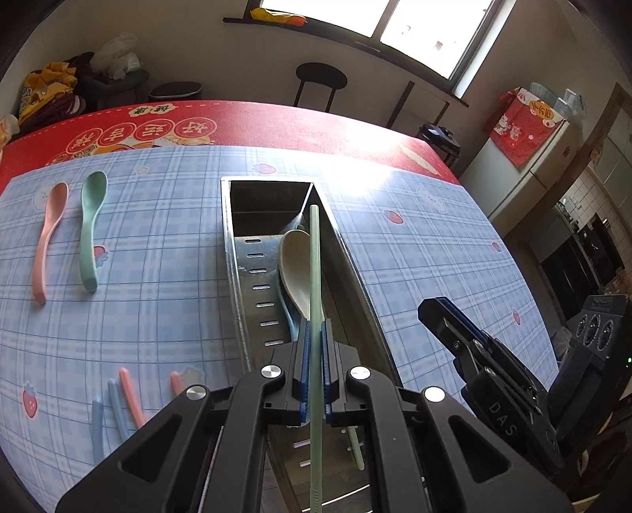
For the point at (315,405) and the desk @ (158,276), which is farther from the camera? The desk @ (158,276).
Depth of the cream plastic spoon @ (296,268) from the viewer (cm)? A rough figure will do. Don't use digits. Nineteen centimetres.
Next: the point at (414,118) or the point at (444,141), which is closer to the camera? The point at (444,141).
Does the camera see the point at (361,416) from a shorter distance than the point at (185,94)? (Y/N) Y.
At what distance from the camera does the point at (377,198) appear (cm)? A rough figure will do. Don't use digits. Thirty-three centimetres.
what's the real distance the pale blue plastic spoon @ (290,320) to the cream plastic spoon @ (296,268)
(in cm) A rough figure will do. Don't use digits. Four centimetres.
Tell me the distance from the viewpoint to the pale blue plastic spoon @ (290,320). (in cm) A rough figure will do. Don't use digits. Seventeen centimetres.
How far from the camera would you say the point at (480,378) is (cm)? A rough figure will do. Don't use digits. Nine centimetres.
